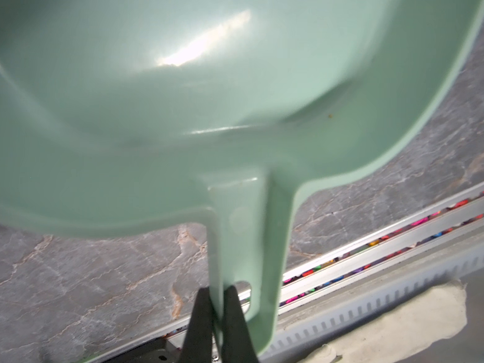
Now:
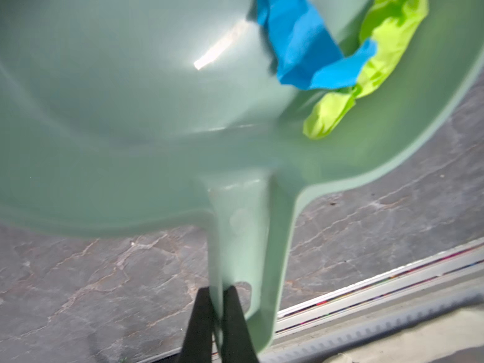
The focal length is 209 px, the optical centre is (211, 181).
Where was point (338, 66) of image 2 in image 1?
moved
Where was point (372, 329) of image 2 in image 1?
[355, 312]
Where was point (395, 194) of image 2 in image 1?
hidden
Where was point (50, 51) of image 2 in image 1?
out of view
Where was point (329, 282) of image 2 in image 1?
[317, 240]
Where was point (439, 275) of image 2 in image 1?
[413, 246]
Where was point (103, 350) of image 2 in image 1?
[69, 328]
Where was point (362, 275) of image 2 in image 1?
[346, 235]
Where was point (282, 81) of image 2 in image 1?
moved
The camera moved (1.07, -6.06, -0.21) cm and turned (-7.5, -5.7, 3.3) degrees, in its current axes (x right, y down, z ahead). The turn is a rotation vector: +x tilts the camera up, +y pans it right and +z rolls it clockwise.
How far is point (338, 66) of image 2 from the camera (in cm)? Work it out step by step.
In image 1: it moved, so can't triangulate
Depth ~ 6.5 cm
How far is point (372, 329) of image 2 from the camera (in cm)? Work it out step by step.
In image 1: (355, 312)
Lens distortion: small, but non-square pixels can throw off triangulation
Depth ~ 24.2 cm
